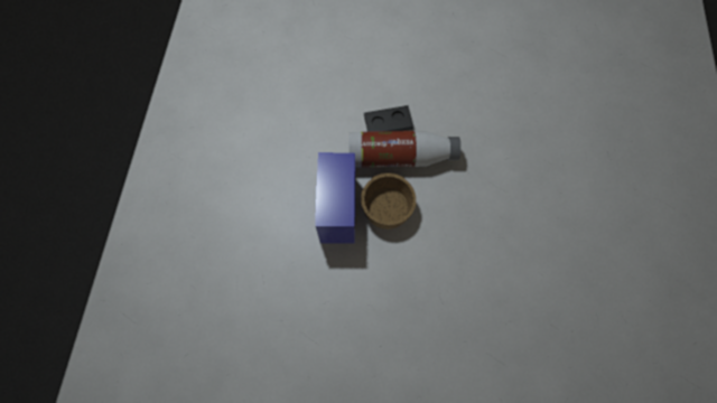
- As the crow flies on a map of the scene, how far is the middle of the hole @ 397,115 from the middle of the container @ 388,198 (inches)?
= 5.1
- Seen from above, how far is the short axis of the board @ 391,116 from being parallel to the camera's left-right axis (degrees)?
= 79
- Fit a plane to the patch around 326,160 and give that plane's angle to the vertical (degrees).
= 90
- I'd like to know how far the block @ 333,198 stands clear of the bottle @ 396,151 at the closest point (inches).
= 0.2
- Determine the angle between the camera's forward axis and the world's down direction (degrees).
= 21
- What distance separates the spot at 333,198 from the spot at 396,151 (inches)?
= 4.2
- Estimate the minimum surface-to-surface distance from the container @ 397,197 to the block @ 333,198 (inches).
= 0.3
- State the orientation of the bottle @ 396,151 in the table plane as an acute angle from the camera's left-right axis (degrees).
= 1
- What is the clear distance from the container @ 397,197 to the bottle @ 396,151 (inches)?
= 0.6
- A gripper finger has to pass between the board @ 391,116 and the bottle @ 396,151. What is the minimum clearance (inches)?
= 0.4
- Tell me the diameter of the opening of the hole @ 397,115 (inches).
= 0.7
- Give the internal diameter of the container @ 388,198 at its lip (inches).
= 2.3
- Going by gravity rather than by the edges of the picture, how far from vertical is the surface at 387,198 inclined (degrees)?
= 90
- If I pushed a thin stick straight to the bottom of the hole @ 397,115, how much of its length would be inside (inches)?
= 0.2
